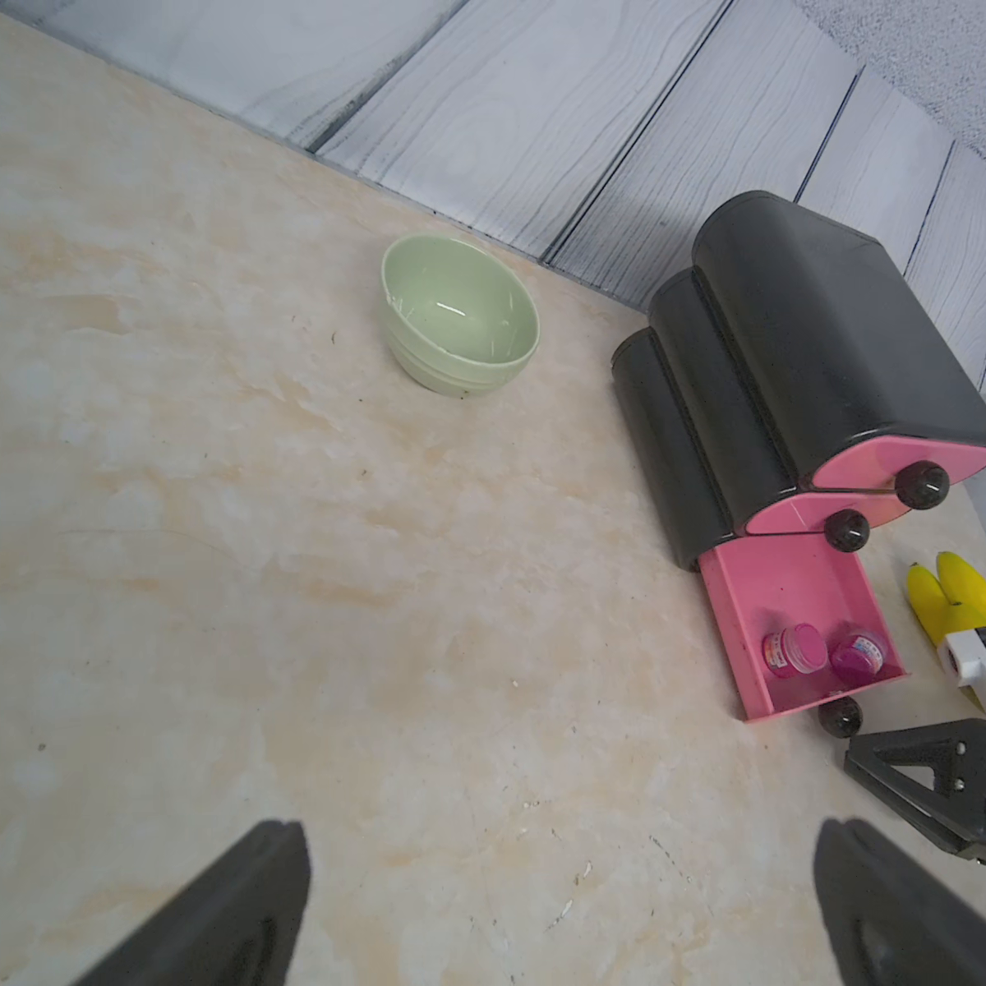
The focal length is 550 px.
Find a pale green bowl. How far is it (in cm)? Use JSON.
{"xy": [458, 306], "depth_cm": 41.1}
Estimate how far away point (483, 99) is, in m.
0.438
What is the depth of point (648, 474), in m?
0.445
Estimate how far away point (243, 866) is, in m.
0.077
